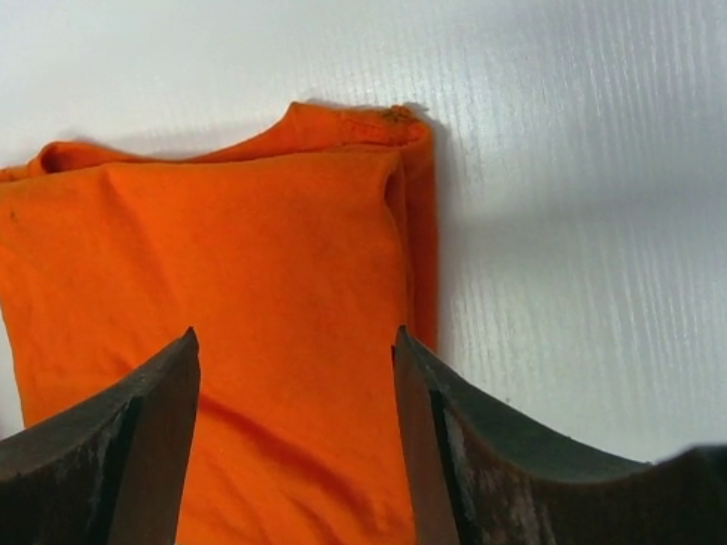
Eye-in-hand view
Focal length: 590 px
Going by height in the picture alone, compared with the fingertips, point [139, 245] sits higher.
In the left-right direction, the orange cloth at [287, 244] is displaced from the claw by 0.4 cm left.
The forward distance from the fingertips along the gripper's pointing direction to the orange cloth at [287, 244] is 5.8 cm.
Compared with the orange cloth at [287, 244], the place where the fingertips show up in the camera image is lower.
